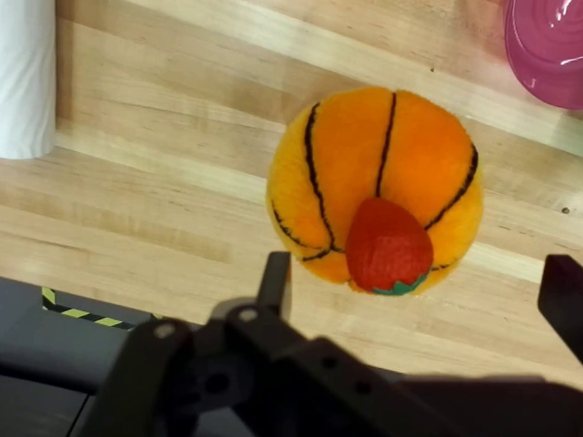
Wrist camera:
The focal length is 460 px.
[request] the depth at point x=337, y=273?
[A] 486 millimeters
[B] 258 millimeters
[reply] [B]
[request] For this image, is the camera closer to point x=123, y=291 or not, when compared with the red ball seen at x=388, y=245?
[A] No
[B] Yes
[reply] [A]
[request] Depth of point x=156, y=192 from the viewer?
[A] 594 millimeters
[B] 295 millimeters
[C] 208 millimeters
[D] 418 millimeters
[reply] [D]
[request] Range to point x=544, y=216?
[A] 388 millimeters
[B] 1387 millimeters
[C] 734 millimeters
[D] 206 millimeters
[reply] [A]
